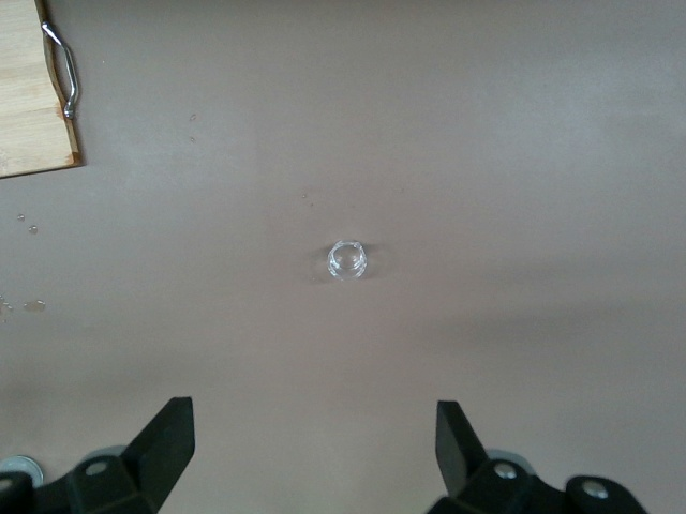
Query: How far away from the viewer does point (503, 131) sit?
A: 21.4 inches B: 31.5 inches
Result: A
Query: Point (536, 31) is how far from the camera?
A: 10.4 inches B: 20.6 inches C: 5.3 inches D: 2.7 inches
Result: B
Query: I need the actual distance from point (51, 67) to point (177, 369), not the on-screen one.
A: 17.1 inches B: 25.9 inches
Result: A
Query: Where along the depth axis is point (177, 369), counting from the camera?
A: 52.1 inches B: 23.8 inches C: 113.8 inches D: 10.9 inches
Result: B
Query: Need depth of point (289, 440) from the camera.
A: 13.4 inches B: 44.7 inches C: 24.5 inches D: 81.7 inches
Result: C
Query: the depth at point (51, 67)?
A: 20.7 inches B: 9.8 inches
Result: A
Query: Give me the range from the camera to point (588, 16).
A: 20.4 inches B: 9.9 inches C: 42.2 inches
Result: A
